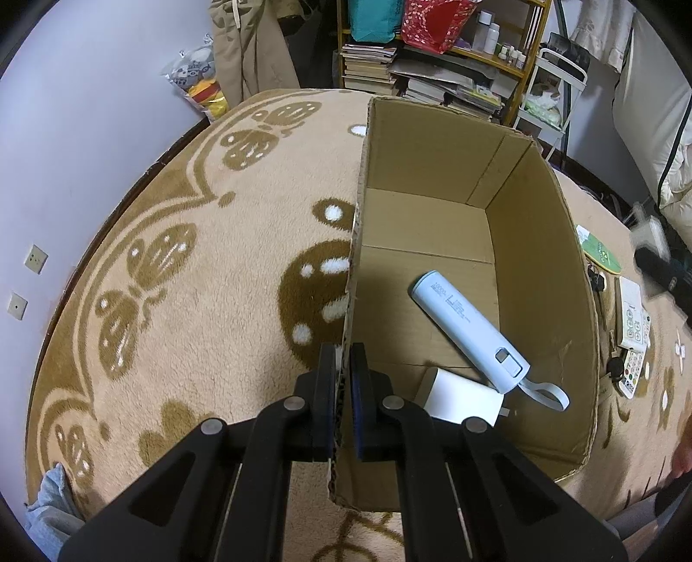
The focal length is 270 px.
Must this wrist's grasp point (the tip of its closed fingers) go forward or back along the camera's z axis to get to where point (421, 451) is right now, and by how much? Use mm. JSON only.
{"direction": "back", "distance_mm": 74}

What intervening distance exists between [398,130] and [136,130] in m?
1.068

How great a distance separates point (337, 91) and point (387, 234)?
334 mm

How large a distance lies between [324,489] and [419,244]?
222mm

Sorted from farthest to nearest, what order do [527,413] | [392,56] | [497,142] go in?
[392,56] → [497,142] → [527,413]

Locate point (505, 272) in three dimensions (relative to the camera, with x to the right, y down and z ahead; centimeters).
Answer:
(14.8, -0.9, 21.0)

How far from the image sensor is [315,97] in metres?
0.379

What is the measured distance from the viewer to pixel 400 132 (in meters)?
0.188

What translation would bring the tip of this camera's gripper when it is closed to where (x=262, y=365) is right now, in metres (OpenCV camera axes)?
(-0.062, 0.030, 0.065)

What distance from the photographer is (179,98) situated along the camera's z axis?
0.752m

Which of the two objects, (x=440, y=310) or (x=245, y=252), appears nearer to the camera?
(x=440, y=310)

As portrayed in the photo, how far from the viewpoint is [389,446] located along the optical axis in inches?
2.54

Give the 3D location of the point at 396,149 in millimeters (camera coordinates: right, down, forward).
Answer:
(46, -114, 205)

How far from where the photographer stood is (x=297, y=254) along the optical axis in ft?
0.771

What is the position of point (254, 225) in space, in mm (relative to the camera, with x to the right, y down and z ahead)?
(-88, -56, 252)

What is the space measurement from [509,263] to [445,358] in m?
0.103

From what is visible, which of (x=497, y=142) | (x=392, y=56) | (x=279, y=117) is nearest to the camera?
(x=497, y=142)

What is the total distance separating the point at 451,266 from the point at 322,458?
0.664ft

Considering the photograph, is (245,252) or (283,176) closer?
(245,252)

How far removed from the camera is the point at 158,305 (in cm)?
22.0

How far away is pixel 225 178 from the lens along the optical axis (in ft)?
0.955

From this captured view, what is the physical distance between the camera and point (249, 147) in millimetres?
318

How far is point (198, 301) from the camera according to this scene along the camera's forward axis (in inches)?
8.65

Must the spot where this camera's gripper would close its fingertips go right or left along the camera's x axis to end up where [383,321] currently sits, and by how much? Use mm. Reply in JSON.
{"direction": "right", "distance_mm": 32}

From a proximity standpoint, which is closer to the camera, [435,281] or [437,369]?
[437,369]

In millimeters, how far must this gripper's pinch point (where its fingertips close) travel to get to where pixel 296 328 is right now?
85

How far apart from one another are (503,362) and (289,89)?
0.546 metres
